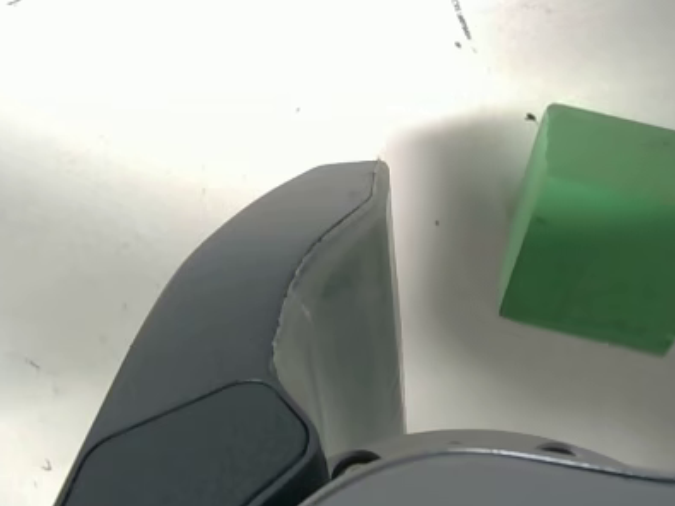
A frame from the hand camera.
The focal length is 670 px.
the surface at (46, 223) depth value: 23.6 cm.
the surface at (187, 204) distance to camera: 21.4 cm.
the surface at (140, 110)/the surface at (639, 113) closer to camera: The surface at (639, 113).
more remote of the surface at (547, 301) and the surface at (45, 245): The surface at (45, 245).
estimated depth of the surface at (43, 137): 21.4 cm.
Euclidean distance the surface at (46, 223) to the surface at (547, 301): 17.2 cm.
